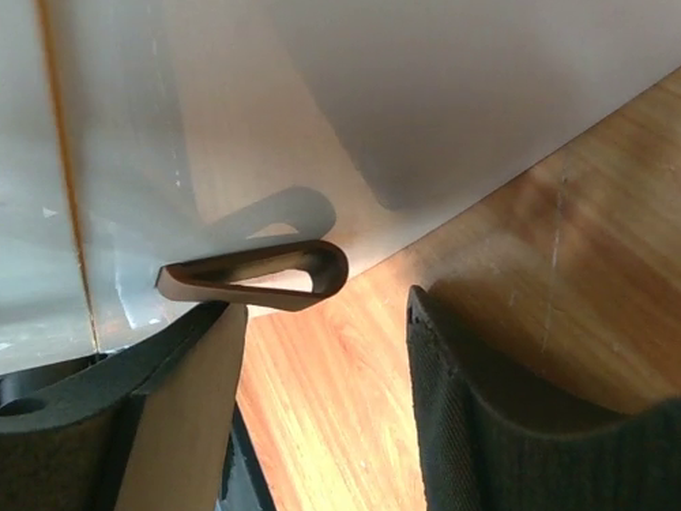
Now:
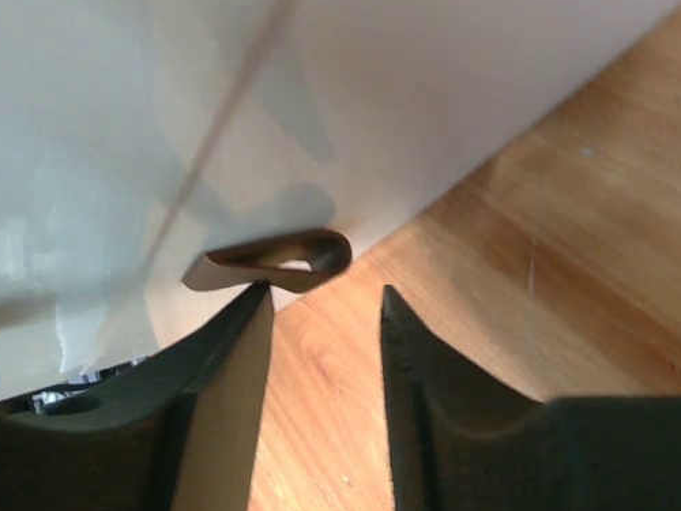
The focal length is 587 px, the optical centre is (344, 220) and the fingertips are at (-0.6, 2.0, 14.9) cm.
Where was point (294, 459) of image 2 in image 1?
[319, 436]
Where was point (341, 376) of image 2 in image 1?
[359, 352]
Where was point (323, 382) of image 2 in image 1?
[344, 356]
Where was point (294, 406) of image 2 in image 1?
[320, 380]
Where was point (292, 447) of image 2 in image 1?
[317, 422]
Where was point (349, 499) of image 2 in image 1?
[366, 486]
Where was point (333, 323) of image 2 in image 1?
[352, 293]
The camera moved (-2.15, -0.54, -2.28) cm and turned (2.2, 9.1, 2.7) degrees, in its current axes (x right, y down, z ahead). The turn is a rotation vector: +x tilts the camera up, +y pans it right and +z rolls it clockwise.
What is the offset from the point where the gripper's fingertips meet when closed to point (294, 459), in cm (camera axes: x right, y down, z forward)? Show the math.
In image 1: (319, 436)
Lens distortion: small
With the camera's turn undone = (319, 436) rotated by (-2.2, -9.1, -2.7) degrees = (234, 469)
Parallax in x = 234 − 294 = -60 px
Pixels from centre = 234 − 344 = -110 px
Depth = (focal length × move right − pixels from centre × move ahead) ÷ parallax = (587 × (-2.15) − (-110) × (-2.28)) ÷ (-60) = (-1262.05 − 250.8) ÷ (-60) = -1512.85 ÷ (-60) = 25.2 cm
Right of the camera = (x − centre x) × depth ÷ focal length = (294 − 344) × 25.2 ÷ 587 = -2.1 cm
Down from the camera = (y − centre y) × depth ÷ focal length = (459 − 220) × 25.2 ÷ 587 = 10.3 cm
Offset = (right, down, depth) − fingertips = (-2.1, 10.3, 25.2) − (-0.6, 2.0, 14.9) = (-1.5, 8.3, 10.3) cm
Between the fingers? no
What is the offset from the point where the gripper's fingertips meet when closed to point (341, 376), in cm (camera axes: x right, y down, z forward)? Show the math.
In image 1: (359, 352)
Lens distortion: small
With the camera's turn undone = (359, 352) rotated by (-2.2, -9.1, -2.7) degrees = (272, 378)
Parallax in x = 272 − 341 = -69 px
Pixels from centre = 272 − 344 = -72 px
Depth = (focal length × move right − pixels from centre × move ahead) ÷ parallax = (587 × (-2.15) − (-72) × (-2.28)) ÷ (-69) = (-1262.05 − 164.16) ÷ (-69) = -1426.21 ÷ (-69) = 20.7 cm
Right of the camera = (x − centre x) × depth ÷ focal length = (341 − 344) × 20.7 ÷ 587 = -0.1 cm
Down from the camera = (y − centre y) × depth ÷ focal length = (376 − 220) × 20.7 ÷ 587 = 5.5 cm
Offset = (right, down, depth) − fingertips = (-0.1, 5.5, 20.7) − (-0.6, 2.0, 14.9) = (0.5, 3.5, 5.8) cm
Between the fingers? no
